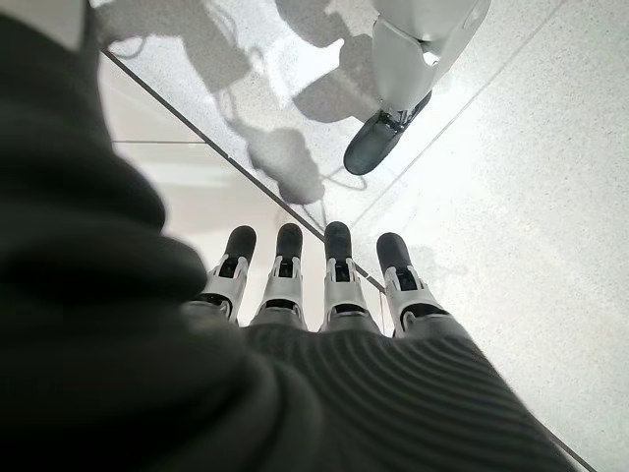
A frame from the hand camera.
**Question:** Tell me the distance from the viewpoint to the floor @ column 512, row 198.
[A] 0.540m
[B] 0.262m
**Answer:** [A]

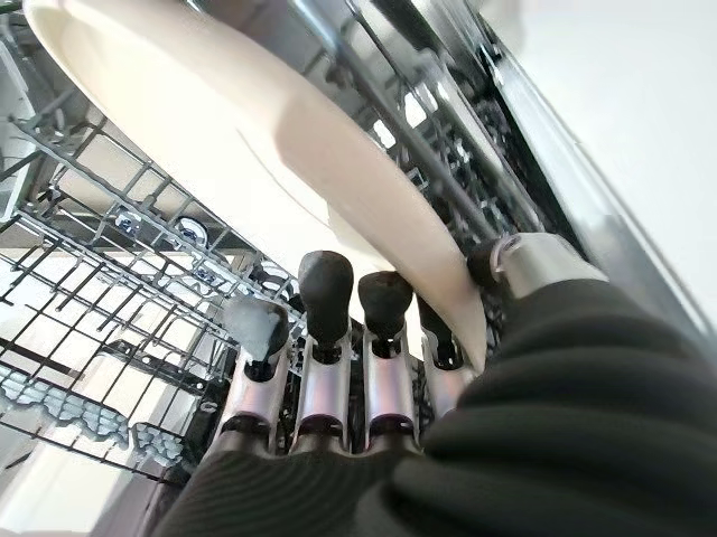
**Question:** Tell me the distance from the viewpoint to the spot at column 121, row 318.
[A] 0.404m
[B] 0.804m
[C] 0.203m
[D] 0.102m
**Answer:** [A]

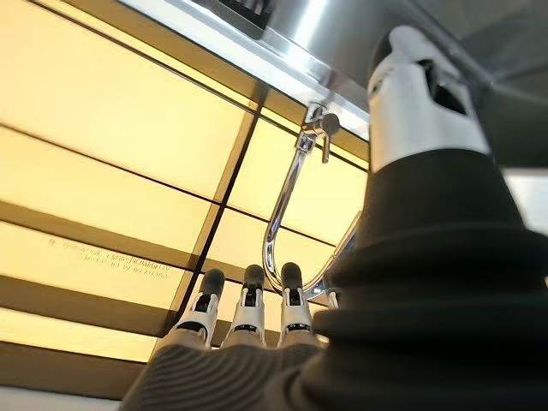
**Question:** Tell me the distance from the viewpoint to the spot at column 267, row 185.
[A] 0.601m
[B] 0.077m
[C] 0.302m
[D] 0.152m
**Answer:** [A]

